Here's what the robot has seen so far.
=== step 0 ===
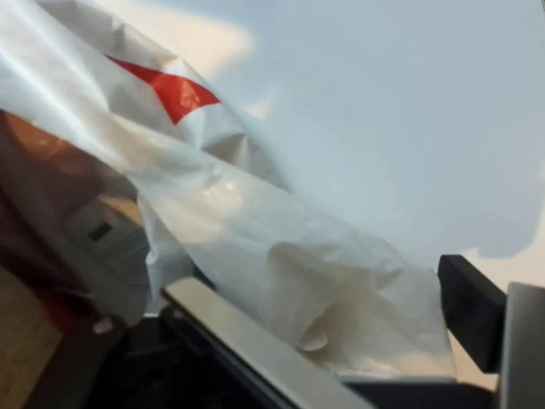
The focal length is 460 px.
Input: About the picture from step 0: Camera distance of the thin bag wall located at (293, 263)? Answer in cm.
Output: Looks like 14.3 centimetres.
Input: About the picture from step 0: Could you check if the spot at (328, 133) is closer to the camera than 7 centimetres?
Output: no
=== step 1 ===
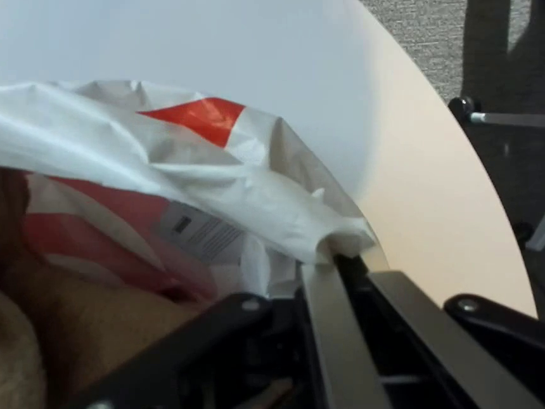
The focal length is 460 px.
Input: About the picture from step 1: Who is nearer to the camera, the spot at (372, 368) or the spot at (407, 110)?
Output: The spot at (372, 368) is closest.
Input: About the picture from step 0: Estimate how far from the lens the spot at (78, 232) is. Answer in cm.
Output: 17.1 centimetres, roughly.
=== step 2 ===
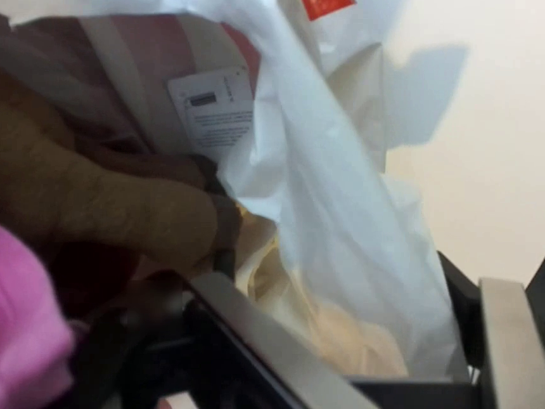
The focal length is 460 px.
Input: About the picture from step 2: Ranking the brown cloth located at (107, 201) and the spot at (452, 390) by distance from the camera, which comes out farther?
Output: It would be the brown cloth located at (107, 201).
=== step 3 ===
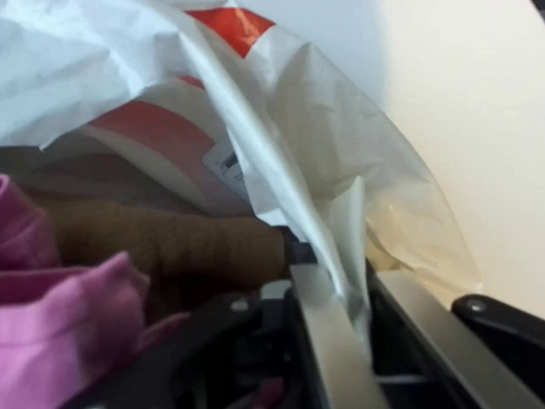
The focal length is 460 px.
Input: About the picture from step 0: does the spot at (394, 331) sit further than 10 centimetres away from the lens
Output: yes
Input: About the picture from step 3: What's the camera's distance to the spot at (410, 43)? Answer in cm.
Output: It's roughly 26.7 centimetres from the lens.
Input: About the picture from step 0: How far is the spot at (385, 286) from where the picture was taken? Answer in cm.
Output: The spot at (385, 286) sits about 15.5 centimetres away.
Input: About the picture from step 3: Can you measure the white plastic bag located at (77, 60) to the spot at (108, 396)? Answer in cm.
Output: Estimated: 11.9 centimetres.
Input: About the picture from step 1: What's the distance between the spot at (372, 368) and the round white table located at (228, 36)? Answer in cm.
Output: About 21.0 centimetres, straight-line.
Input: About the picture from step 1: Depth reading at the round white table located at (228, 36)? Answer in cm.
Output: I'd estimate 25.4 centimetres.
